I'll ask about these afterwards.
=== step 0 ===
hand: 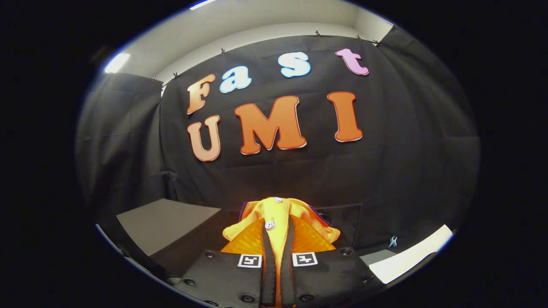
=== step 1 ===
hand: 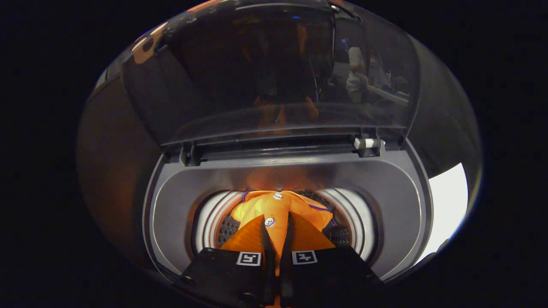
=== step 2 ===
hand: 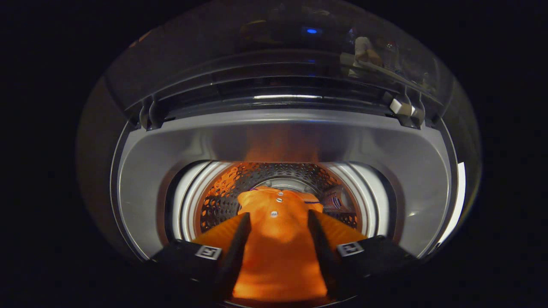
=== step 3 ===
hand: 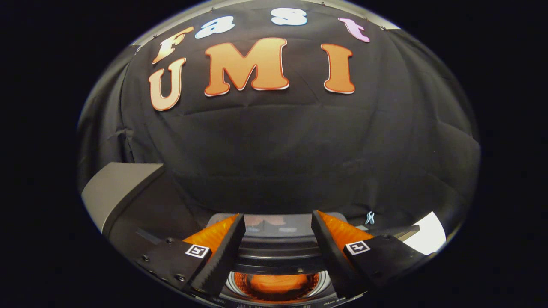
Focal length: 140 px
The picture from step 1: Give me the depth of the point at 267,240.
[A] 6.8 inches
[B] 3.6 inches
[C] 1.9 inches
B

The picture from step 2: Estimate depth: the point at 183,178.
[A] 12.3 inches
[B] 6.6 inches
B

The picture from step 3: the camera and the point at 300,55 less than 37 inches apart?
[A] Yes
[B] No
A

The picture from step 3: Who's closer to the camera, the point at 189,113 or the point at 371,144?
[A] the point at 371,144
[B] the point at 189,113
B

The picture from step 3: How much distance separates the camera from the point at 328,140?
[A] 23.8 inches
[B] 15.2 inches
A

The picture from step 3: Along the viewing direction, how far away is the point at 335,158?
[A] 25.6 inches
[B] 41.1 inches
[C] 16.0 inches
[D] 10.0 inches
A

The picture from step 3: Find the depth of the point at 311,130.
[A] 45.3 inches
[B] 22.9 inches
B

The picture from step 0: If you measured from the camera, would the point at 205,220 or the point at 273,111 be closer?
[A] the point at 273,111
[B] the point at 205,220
B

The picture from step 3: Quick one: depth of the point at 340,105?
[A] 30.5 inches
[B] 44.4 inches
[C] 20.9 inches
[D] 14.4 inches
C

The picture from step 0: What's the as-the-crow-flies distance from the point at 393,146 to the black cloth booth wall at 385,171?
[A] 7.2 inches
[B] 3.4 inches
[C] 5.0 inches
A

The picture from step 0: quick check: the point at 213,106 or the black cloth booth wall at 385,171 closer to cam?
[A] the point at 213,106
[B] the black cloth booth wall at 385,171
B

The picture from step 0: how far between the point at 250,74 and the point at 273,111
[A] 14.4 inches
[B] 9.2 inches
A

